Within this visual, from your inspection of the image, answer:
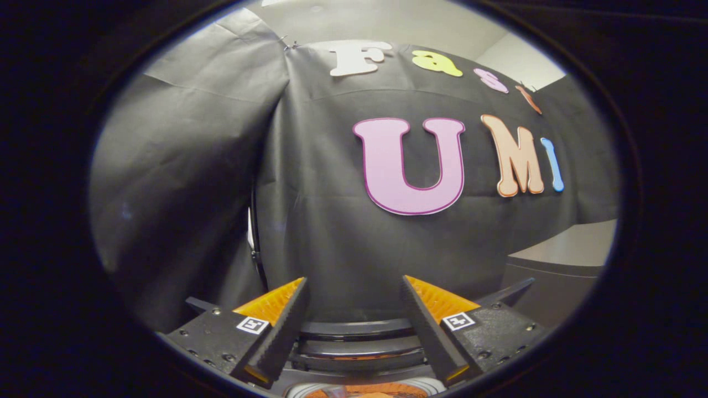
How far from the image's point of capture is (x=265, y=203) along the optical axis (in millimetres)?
376

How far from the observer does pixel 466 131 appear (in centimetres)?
40.6

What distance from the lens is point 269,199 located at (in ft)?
1.237

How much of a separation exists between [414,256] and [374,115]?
1.361 feet

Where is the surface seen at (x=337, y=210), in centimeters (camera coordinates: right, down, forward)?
(-4.7, 1.1, 39.7)

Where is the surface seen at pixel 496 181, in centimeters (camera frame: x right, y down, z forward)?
(37.4, -7.9, 38.6)

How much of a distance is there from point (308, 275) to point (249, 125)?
1.368 feet

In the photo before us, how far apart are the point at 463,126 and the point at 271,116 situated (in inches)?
20.97

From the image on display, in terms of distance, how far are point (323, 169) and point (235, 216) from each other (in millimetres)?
238

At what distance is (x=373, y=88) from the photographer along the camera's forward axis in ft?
1.426

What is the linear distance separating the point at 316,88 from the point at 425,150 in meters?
0.401

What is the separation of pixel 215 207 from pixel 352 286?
348 mm

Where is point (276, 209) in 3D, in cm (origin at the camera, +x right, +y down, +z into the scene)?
(-18.7, 0.9, 37.8)

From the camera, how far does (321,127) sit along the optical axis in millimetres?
425

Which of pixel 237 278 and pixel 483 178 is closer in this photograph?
pixel 237 278

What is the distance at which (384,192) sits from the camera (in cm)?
39.8

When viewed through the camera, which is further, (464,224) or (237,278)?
(464,224)

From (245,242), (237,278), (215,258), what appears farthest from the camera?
(245,242)

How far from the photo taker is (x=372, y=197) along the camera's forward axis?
0.398m

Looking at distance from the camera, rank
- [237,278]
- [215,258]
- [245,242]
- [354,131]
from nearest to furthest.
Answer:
[215,258]
[237,278]
[245,242]
[354,131]

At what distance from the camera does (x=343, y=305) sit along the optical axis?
0.367m

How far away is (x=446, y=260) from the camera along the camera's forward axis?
370 mm

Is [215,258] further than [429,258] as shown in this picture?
No
